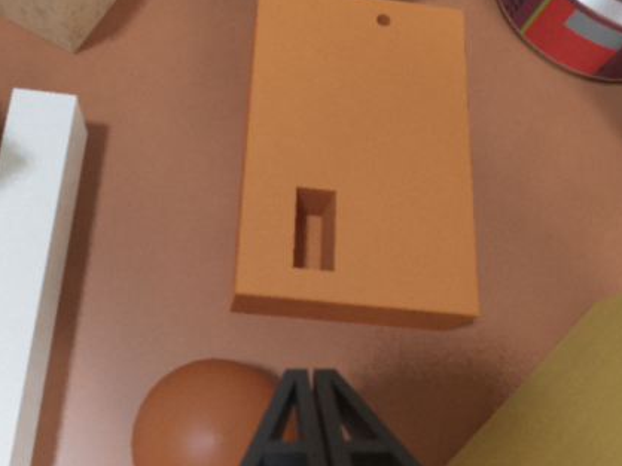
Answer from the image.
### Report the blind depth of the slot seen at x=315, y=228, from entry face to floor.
about 2.1 centimetres

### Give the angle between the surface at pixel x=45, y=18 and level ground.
about 90°

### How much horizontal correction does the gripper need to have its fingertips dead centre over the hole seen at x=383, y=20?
about 13.6 centimetres

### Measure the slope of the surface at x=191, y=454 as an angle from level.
about 21°

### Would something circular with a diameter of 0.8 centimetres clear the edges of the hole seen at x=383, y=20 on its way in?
nope

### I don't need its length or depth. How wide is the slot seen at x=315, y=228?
about 1.2 centimetres

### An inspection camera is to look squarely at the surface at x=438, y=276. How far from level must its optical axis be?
about 90°

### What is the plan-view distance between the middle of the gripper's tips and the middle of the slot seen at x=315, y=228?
about 5.5 centimetres

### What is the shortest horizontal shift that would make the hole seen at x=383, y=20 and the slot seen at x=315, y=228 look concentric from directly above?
about 8.1 centimetres

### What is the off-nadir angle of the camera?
about 24°

